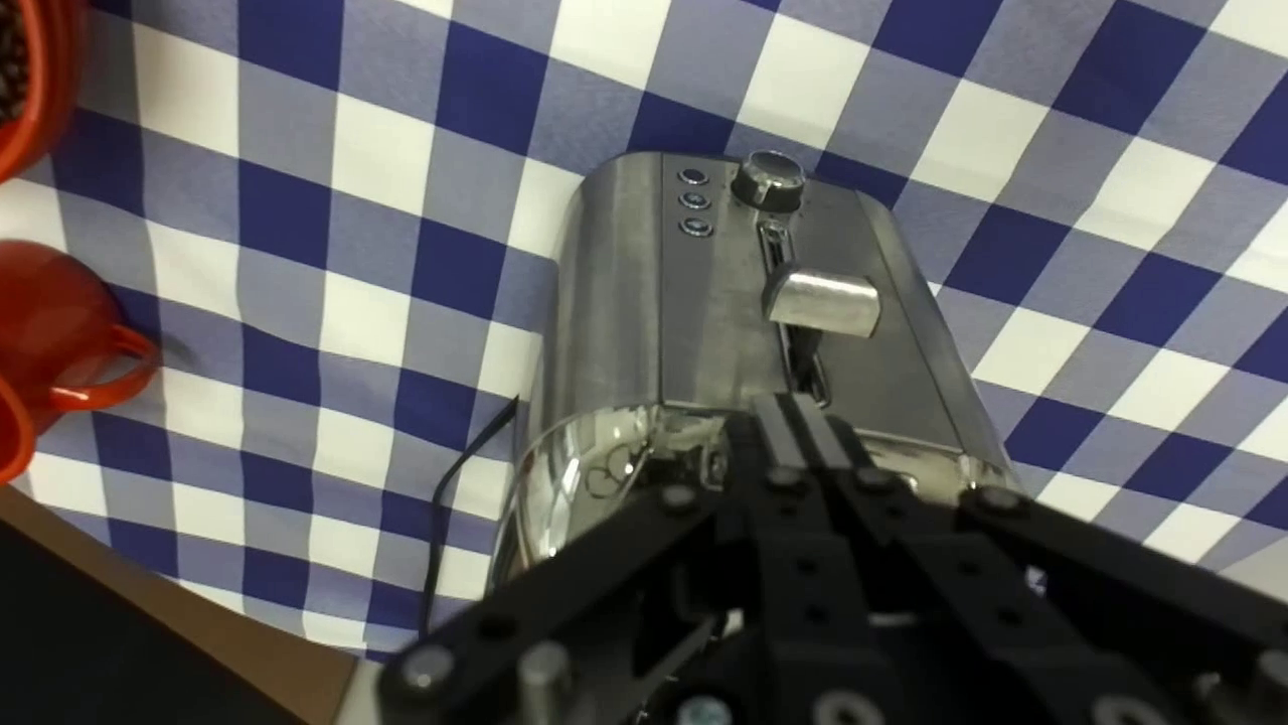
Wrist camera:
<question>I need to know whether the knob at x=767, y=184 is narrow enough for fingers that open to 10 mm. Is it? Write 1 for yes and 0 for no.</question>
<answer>0</answer>
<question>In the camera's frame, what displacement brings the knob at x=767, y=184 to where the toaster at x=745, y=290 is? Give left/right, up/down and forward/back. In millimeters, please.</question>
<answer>13 to the left, 42 down, 36 back</answer>
